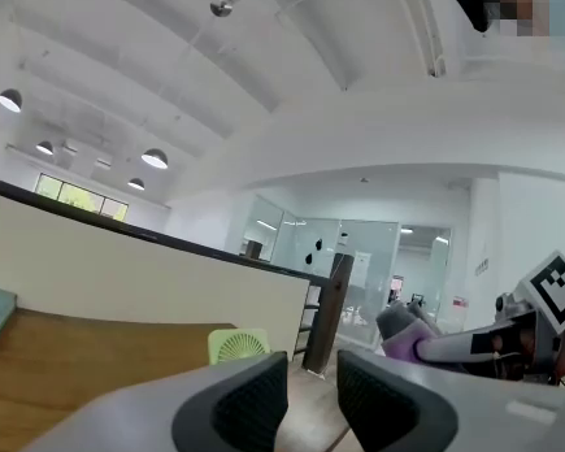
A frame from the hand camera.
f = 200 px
At what distance from the camera does the surface at 239,104 appear? Answer in cm. Format: JSON
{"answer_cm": 357}
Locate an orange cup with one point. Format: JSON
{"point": null}
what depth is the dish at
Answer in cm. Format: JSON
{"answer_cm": null}
Where along the depth axis is the fan, counting from the camera? Answer in cm. Format: JSON
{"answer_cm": 33}
